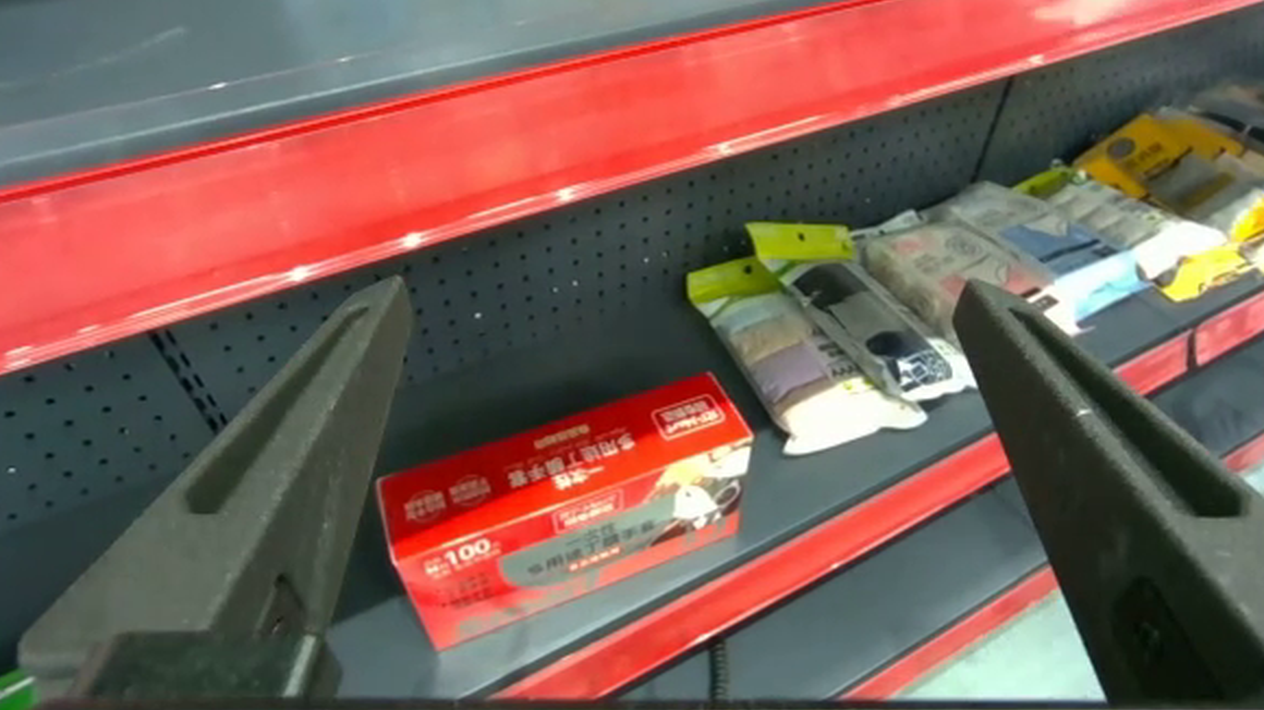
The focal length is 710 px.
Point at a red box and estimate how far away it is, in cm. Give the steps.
Pixel: (550, 512)
Edges: (397, 568), (748, 451)
Size in pixels = √((748 - 397)² + (568 - 451)²) = 370 px
Physical size ≈ 23.6 cm
Depth = focal length × physical size / size in pixels = 710 × 23.6 / 370 = 45.3 cm
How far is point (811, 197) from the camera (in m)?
0.771
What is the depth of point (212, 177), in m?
0.177
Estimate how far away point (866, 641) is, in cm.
89.8
